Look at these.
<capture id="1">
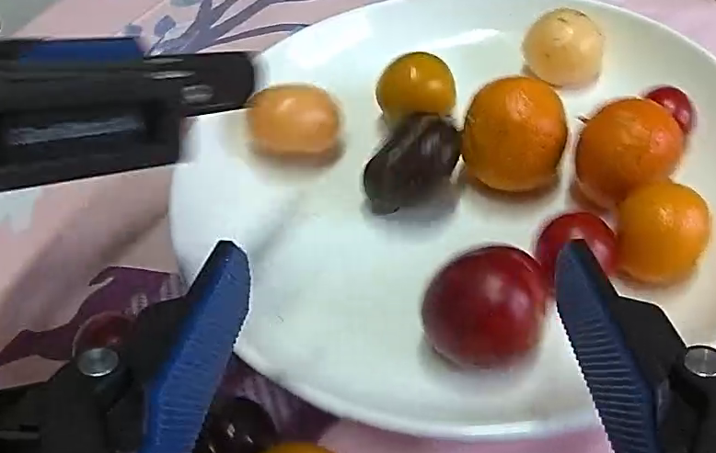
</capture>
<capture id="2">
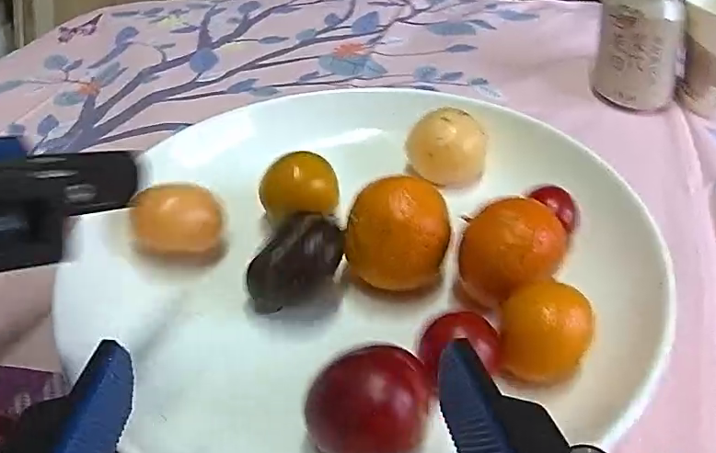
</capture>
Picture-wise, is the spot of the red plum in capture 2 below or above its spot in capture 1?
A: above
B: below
B
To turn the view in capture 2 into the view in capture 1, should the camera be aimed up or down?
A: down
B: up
A
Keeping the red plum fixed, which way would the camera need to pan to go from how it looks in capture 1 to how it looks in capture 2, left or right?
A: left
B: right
B
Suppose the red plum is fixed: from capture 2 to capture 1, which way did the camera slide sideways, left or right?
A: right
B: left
B
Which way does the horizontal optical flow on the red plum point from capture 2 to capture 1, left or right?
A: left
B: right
B
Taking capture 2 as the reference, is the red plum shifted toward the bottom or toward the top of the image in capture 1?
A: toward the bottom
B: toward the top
B
